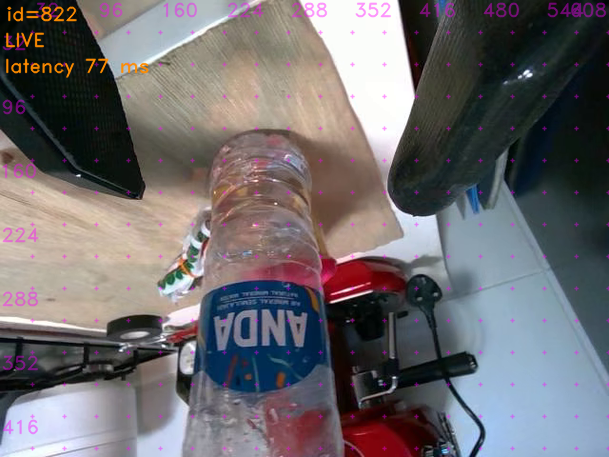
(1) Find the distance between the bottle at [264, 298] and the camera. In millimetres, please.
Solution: 176 mm.
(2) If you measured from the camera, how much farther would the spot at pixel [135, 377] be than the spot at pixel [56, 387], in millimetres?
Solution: 183 mm.
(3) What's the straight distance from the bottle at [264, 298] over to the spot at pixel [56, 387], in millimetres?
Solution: 591 mm.
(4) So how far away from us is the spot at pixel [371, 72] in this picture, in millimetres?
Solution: 205 mm.
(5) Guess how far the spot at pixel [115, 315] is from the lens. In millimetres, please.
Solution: 486 mm.
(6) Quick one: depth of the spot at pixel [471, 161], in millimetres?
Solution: 68 mm.
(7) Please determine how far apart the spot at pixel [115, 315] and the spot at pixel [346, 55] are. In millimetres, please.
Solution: 436 mm.
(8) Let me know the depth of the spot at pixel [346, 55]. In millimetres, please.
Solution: 191 mm.
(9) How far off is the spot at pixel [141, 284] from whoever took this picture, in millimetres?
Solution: 402 mm.
